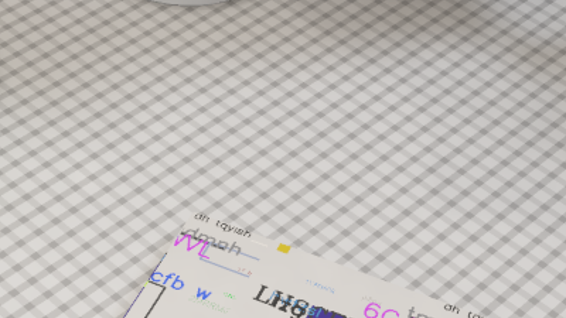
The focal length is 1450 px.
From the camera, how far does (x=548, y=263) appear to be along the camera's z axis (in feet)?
2.250

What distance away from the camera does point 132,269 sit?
2.161ft

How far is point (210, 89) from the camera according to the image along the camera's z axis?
2.477 ft

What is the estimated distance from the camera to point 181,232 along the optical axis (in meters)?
0.652

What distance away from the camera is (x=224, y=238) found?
0.652 metres
